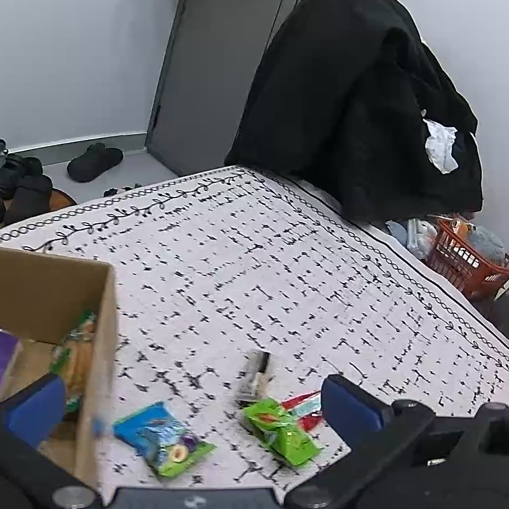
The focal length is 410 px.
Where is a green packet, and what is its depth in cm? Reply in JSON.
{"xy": [280, 428], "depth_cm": 28.1}
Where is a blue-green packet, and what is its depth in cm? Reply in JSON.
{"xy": [163, 439], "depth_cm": 26.5}
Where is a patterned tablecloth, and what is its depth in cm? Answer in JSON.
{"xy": [253, 266], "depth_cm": 44.8}
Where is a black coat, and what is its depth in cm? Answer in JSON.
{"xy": [362, 97], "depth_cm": 49.8}
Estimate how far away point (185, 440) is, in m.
0.267
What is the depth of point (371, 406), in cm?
10.1
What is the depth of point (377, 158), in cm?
54.6
